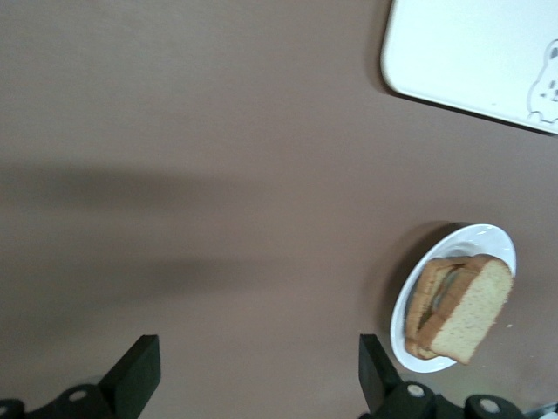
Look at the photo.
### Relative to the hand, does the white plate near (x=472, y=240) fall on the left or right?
Right.

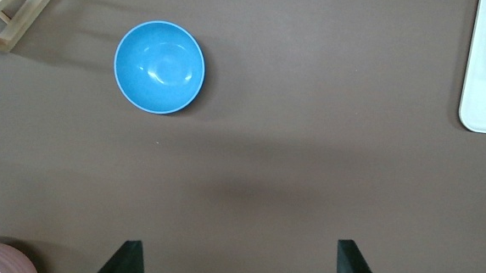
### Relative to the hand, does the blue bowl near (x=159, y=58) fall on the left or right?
Left.

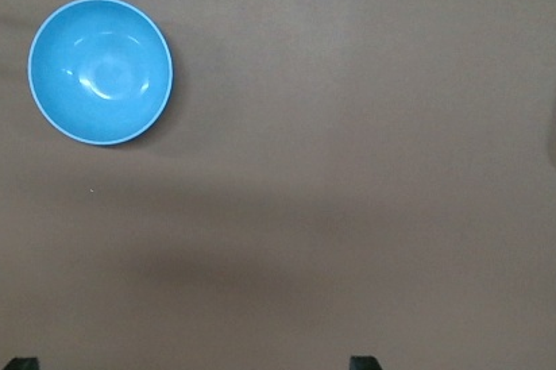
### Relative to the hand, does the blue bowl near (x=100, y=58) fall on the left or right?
Left.

